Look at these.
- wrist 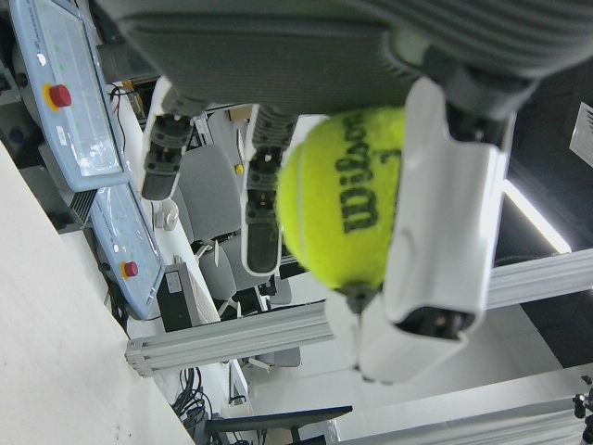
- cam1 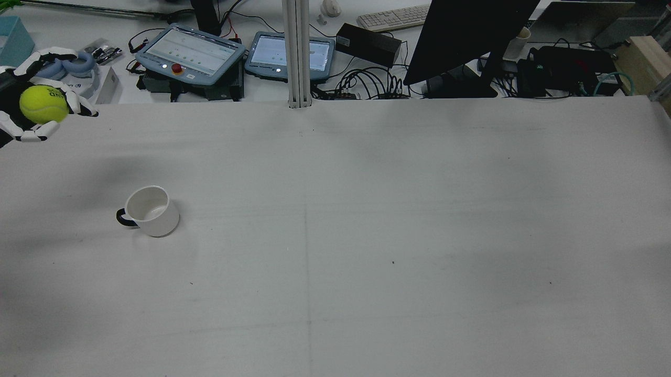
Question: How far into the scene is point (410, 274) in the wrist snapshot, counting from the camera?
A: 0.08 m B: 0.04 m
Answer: A

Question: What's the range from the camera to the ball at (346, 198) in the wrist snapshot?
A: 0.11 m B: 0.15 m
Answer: A

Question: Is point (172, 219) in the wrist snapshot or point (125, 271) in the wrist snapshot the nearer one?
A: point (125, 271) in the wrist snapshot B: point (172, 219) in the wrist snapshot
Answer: A

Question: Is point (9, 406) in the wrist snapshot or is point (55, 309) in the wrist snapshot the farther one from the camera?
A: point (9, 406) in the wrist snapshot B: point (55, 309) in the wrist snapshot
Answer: B

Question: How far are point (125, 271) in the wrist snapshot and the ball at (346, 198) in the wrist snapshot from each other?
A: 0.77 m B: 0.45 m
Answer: A

